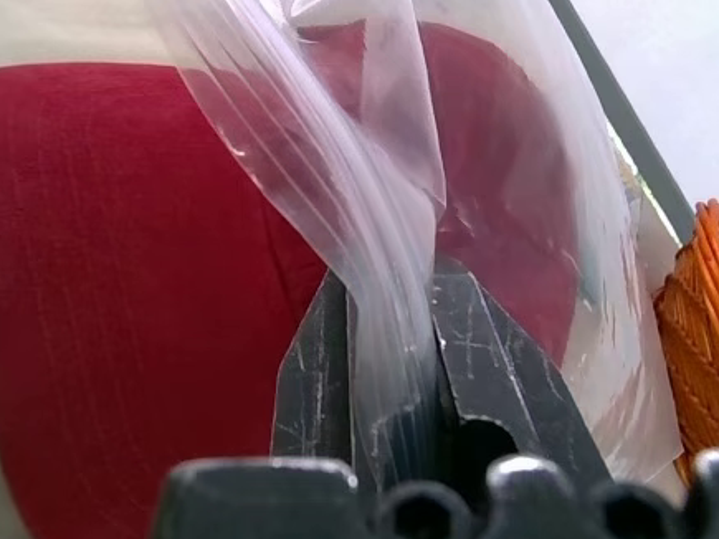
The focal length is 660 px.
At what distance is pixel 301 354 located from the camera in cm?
7.4

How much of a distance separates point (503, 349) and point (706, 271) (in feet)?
1.097

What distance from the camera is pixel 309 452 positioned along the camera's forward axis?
65 mm

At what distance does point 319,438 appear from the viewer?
66 mm

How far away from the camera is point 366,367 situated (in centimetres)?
7.3

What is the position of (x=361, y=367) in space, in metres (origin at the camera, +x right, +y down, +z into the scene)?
(0.000, 0.011, 0.073)

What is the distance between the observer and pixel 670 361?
1.281 ft

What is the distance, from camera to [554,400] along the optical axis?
7.0 centimetres

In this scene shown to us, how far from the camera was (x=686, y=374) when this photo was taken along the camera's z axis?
14.81 inches

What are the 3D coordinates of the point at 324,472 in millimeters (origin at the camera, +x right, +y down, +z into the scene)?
(-3, 19, 61)

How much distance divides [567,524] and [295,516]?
0.023 metres

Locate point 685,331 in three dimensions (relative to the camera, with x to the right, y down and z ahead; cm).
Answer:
(18.7, 3.5, 37.9)

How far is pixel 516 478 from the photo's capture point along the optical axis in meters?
0.062

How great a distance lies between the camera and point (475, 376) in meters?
0.071
